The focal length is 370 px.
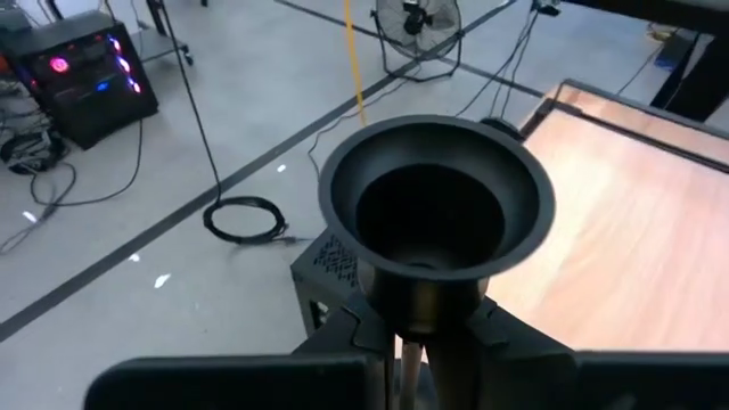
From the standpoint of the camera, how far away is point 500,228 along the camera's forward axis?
8.2 cm

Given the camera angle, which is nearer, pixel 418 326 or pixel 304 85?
pixel 418 326

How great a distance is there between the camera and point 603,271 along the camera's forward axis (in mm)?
250

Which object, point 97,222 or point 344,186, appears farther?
point 97,222

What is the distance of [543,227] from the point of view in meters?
0.066

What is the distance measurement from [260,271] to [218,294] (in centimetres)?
16.5

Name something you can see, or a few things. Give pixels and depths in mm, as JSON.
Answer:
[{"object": "black candle stick holder", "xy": [433, 205], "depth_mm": 93}]

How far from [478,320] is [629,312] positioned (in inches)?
8.68

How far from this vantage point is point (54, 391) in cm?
109.5

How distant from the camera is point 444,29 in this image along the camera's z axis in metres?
2.198

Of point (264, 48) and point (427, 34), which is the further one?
point (264, 48)

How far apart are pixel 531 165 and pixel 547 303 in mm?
189

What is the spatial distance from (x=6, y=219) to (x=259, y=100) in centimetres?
127.6

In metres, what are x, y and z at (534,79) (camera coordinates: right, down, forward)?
(1.089, -0.844, 2.387)

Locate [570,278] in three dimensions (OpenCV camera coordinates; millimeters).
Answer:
(135, 47, 245)

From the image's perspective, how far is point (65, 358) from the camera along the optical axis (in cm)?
115.8

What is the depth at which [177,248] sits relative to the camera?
1.445m

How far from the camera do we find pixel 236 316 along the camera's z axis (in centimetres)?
126.6
